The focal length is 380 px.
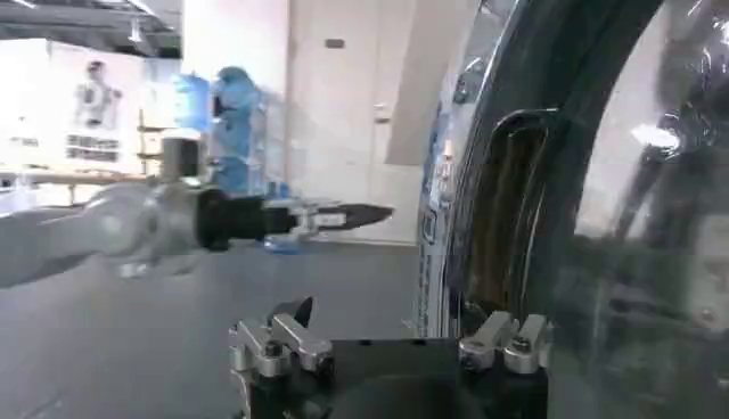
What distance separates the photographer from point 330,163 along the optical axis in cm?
339.6

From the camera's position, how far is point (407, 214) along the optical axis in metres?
3.384

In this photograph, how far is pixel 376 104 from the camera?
3.301 meters

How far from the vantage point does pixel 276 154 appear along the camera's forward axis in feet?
11.224

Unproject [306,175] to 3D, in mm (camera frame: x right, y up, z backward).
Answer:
(-561, 374, -3424)

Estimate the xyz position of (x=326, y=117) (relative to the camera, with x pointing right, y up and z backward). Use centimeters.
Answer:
(-37.8, 88.2, -335.3)

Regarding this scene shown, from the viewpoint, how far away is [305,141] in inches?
133.50

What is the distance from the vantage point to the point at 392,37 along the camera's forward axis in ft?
10.566

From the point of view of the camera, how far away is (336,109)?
3.338 meters

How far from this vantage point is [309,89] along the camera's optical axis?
3333mm

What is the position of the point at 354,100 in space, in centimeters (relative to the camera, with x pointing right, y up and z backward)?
(-12.4, 102.2, -331.4)

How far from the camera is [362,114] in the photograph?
332.2cm
